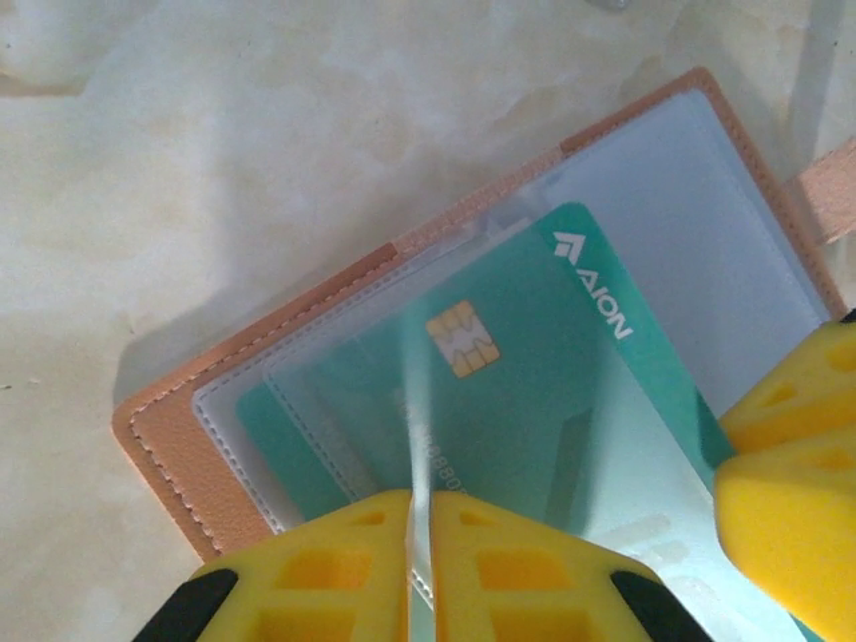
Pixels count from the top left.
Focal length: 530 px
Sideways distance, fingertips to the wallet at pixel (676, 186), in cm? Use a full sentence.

The left-right offset of the wallet at pixel (676, 186) with respect to the end effector is 6.2 centimeters to the right.

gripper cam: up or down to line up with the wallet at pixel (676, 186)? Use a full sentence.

From the wrist cam's viewpoint, getting the tool on the wallet at pixel (676, 186) means going up.

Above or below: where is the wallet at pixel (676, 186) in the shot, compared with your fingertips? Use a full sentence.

The wallet at pixel (676, 186) appears above the fingertips in the shot.

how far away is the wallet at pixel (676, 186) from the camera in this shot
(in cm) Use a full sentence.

Relative to the camera, the wallet at pixel (676, 186) sits at a depth of 12.9 centimeters.

